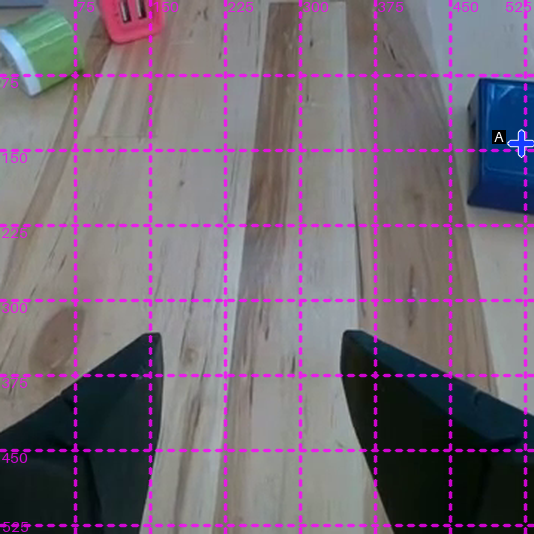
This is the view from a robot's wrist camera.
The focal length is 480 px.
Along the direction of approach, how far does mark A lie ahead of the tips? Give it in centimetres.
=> 9.7
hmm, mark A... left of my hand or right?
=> right
